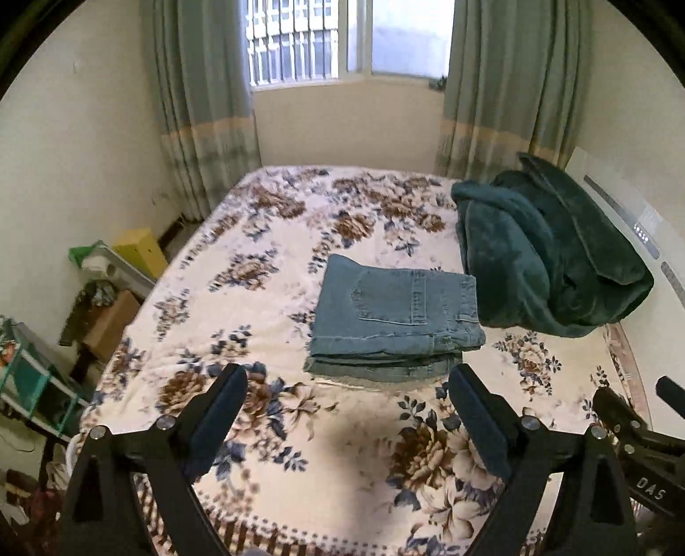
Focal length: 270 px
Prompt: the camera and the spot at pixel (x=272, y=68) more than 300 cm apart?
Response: Nope.

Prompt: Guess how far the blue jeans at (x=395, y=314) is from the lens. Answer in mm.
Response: Roughly 487 mm.

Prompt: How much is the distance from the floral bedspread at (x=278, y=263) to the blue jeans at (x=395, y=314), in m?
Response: Roughly 0.508 m.

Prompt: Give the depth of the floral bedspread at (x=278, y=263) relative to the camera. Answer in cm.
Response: Roughly 87.4 cm.

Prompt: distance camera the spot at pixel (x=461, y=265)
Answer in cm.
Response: Roughly 86.4 cm.

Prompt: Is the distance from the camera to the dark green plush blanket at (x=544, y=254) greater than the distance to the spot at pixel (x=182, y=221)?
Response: Nope.

